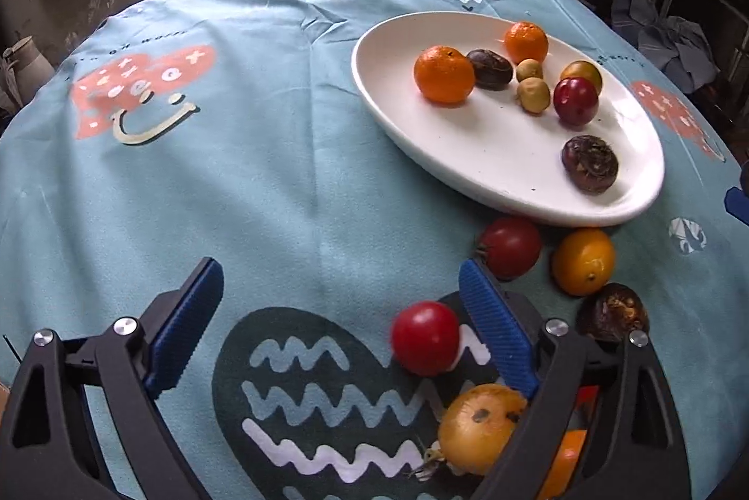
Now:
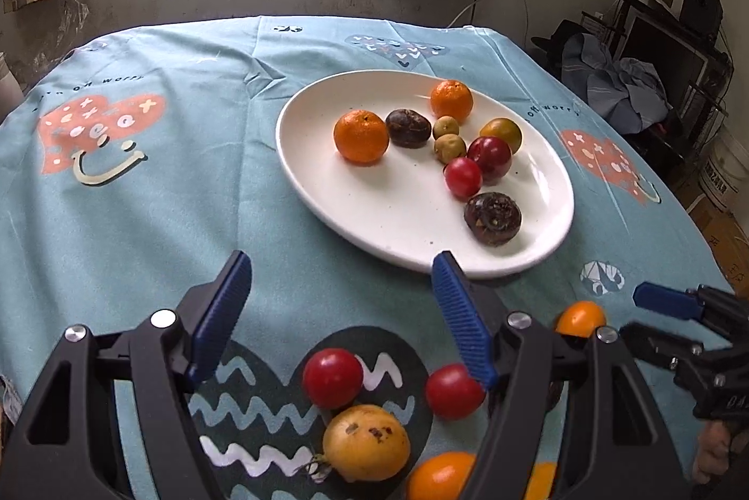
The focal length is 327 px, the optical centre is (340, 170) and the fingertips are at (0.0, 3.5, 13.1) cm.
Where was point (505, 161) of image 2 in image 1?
[593, 104]
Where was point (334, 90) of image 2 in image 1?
[405, 29]
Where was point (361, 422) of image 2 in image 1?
[491, 407]
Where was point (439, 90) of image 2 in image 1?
[513, 32]
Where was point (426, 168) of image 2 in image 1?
[513, 111]
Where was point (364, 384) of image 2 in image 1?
[474, 357]
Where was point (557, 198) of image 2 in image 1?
[645, 146]
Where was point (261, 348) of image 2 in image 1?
[355, 324]
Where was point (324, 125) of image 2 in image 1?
[401, 65]
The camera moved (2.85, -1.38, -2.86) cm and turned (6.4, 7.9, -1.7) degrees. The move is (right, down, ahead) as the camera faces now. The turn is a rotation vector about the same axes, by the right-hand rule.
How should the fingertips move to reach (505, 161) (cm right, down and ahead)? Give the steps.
Match in image 1: (593, 104)
Lens distortion: too large to triangulate
Depth ~ 24.4 cm
Right of the camera ~ 13.6 cm
Down from the camera ~ -0.7 cm
From the fingertips = (right, down, depth) - fingertips = (13.6, -0.7, 24.4) - (0.0, 3.5, 13.1) = (13.6, -4.2, 11.3) cm
Between the fingers? no
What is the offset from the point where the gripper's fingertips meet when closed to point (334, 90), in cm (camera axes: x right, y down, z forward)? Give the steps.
Match in image 1: (405, 29)
Lens distortion: too large to triangulate
Depth ~ 31.5 cm
Right of the camera = (x - centre x) * depth / focal length = (334 - 340) * 31.5 / 327 = -0.6 cm
Down from the camera = (y - centre y) * depth / focal length = (90 - 170) * 31.5 / 327 = -7.7 cm
From the fingertips = (right, down, depth) - fingertips = (-0.6, -7.7, 31.5) - (0.0, 3.5, 13.1) = (-0.6, -11.2, 18.4) cm
Between the fingers? no
